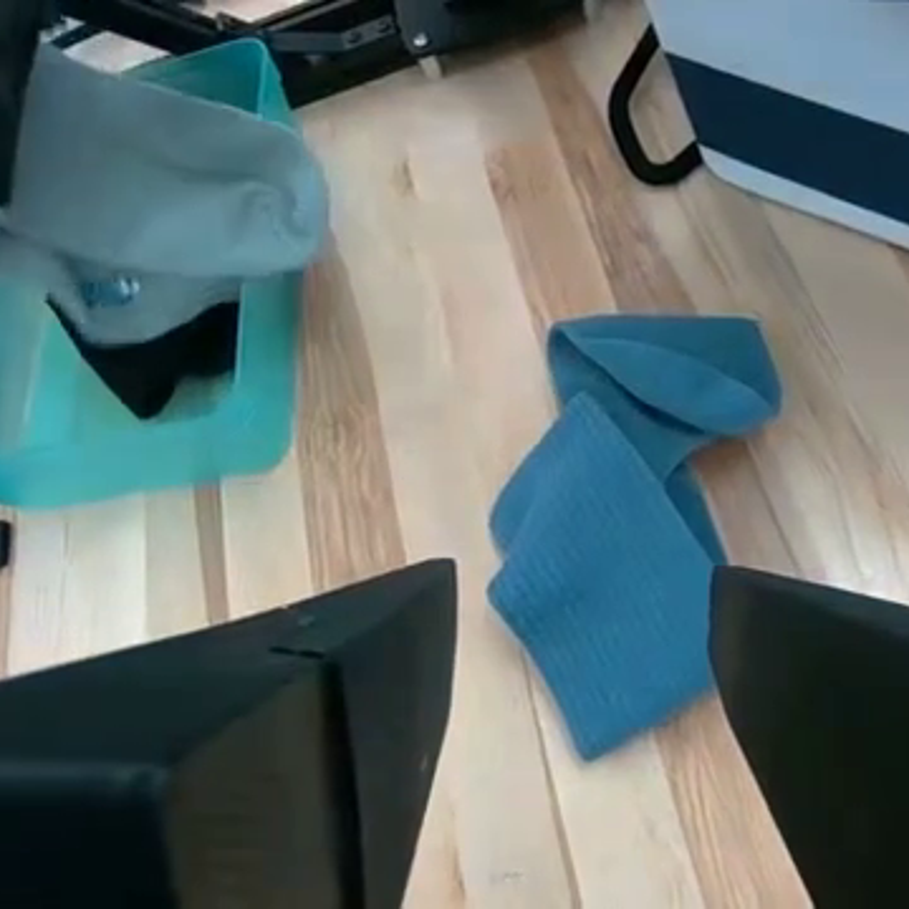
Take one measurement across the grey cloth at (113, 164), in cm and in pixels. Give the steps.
Physical size: about 11.5 cm
Edges: (64, 314), (141, 81)
Size in pixels = sqrt((141 - 64)^2 + (314 - 81)^2) = 245 px
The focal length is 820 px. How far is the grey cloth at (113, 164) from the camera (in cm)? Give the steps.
Distance from the camera = focal length * physical size / size in pixels = 820 * 11.5 / 245 = 38.5 cm
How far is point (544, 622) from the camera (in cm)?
33.5
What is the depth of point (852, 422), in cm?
35.9
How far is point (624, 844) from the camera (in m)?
0.308
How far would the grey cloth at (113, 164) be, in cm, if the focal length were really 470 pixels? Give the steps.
Distance from the camera = focal length * physical size / size in pixels = 470 * 11.5 / 245 = 22.1 cm
